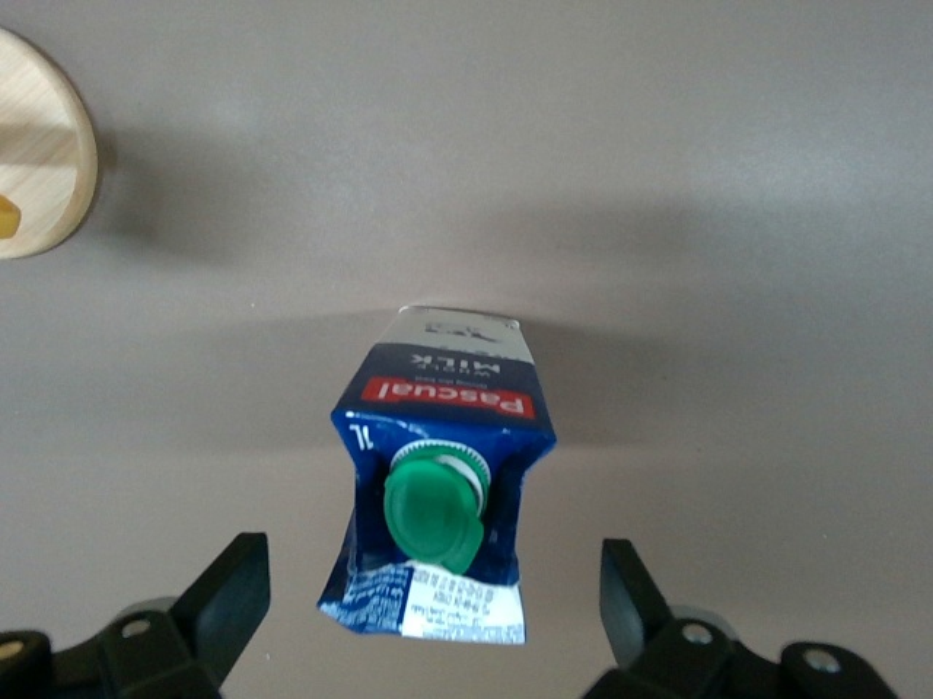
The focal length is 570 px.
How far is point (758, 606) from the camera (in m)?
0.410
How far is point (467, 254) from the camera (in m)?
0.345
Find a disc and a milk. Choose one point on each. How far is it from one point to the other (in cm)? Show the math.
Disc: pixel (38, 147), depth ≈ 31.7 cm
Milk: pixel (445, 437), depth ≈ 17.3 cm
Difference in the image plane ≈ 27.7 cm
Depth difference = 31.7 − 17.3 = 14.4 cm
Total distance = √(difference in the image plane² + depth difference²) = √(27.7² + 14.4²) = 31.2 cm
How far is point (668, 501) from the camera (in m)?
0.388
